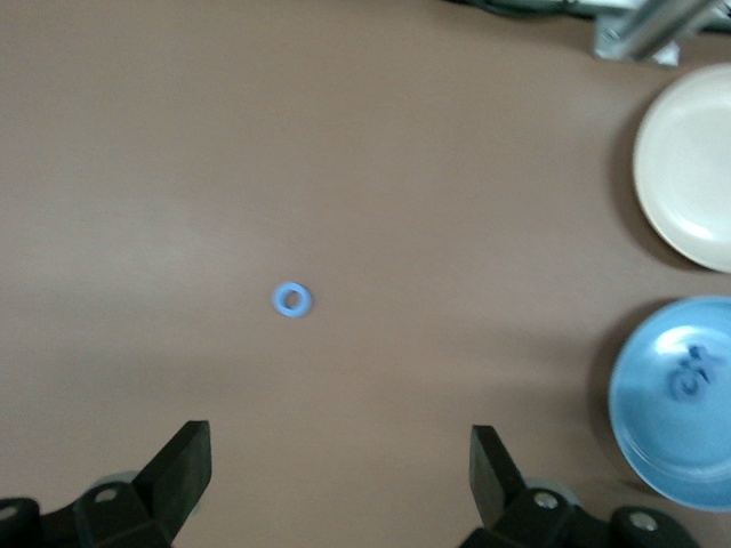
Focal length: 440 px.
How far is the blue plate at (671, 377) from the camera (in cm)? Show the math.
Physical span: about 17.5 cm
Edges: (669, 305), (669, 498)
Span in pixels = 498 - 305 = 193 px
Depth = focal length * physical span / span in pixels = 440 * 17.5 / 193 = 39.9 cm
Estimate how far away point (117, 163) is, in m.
0.42
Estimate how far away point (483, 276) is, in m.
0.43
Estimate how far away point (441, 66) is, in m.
0.43
